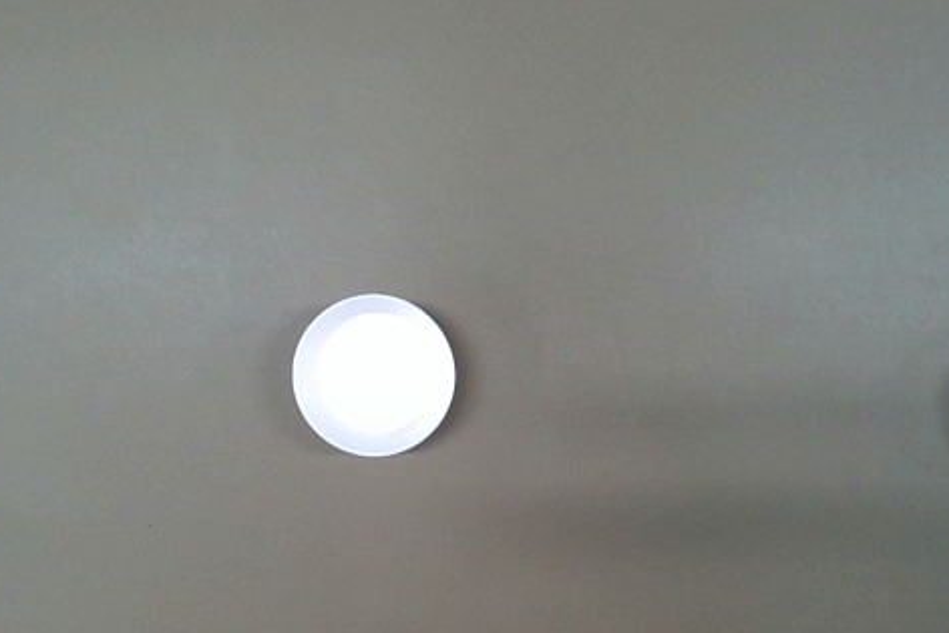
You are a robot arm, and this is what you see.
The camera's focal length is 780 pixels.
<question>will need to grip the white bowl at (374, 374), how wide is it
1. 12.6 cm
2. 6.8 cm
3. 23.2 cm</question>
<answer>1.</answer>
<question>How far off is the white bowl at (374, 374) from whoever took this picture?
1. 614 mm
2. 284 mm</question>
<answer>1.</answer>
